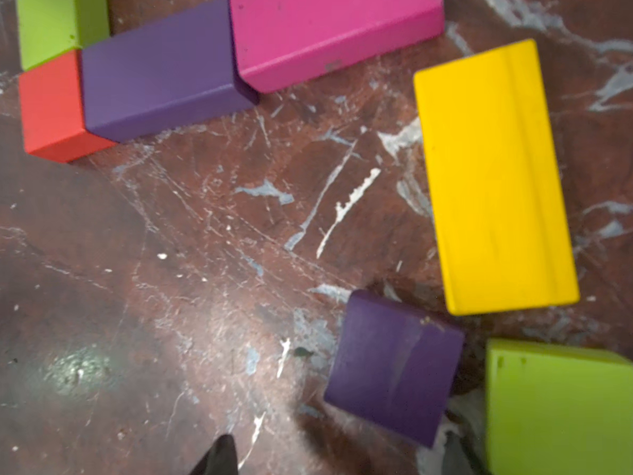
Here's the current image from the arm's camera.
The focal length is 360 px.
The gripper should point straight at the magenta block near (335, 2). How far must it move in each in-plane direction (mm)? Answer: left: 2mm, up: 100mm
